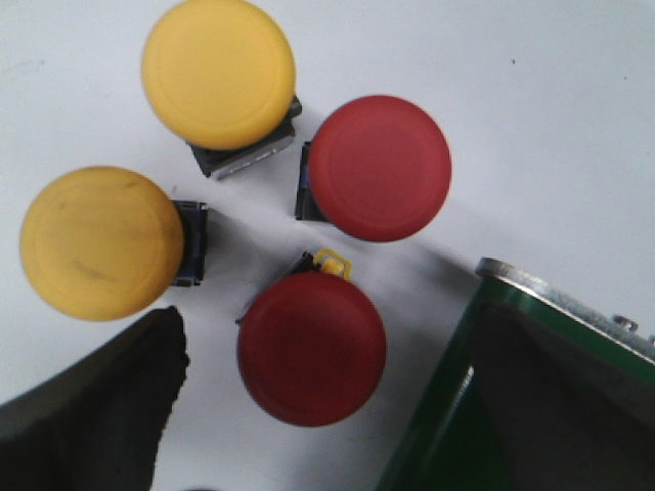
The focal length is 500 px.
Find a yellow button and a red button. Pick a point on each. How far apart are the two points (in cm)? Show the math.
Yellow button: pixel (217, 69), depth ≈ 12.5 cm
Red button: pixel (312, 345), depth ≈ 12.5 cm
Offset across the image ≈ 7.2 cm
Depth offset = 12.5 - 12.5 = 0.0 cm
Total distance = √(offset across the image² + depth offset²) = √(7.2² + 0.0²) = 7.2 cm
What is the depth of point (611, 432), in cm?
7.2
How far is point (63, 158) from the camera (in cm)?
19.2
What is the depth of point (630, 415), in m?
0.068
